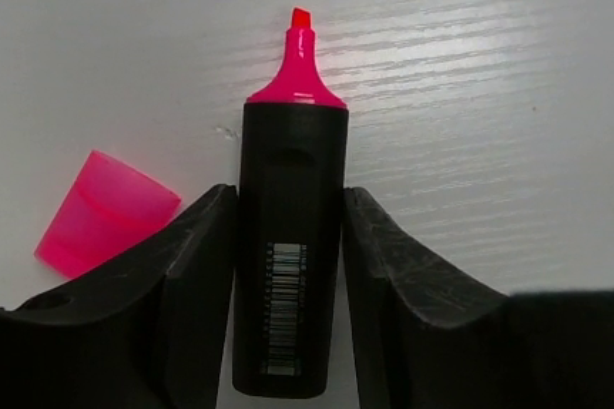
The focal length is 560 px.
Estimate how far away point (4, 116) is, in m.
0.15
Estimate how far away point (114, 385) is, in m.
0.06
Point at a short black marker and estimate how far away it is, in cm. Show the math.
Position in the image: (295, 144)
Endpoints: (276, 396), (303, 10)
Size in the image = √((303 − 276)² + (396 − 10)²) = 387 px
Physical size ≈ 9.6 cm
Distance from the camera = focal length × physical size ÷ size in the image = 560 × 9.6 ÷ 387 = 13.9 cm
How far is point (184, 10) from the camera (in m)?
0.15
